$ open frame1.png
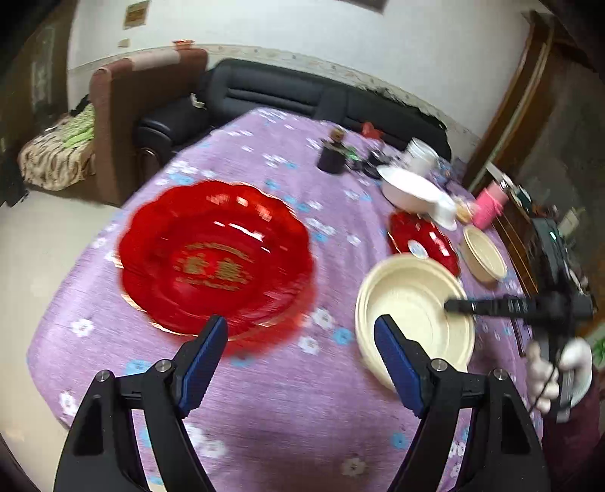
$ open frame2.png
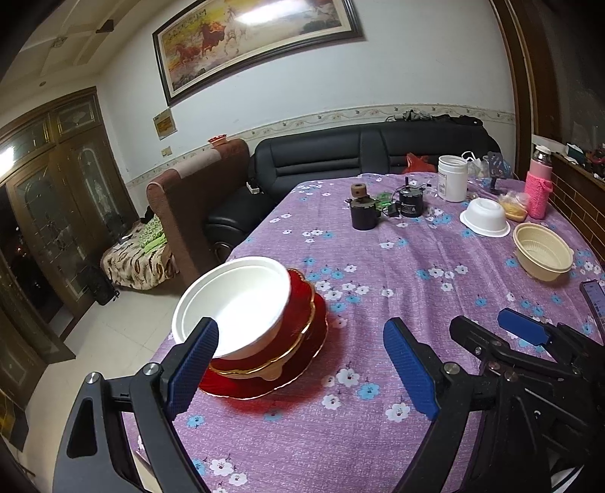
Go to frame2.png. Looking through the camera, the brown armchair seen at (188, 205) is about 1272 mm away.
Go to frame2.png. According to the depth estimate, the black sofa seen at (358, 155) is 1394 mm from the camera.
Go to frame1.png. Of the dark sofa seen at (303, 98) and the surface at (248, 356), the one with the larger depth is the dark sofa seen at (303, 98).
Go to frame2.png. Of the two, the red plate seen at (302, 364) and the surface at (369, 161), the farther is the surface at (369, 161).
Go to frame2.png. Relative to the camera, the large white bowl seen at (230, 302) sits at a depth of 290 mm.
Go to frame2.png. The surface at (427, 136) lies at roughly 1214 mm from the camera.
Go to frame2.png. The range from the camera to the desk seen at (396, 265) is 368 mm.
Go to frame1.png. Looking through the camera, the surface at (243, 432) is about 159 mm away.
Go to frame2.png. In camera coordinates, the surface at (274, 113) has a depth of 1608 mm.
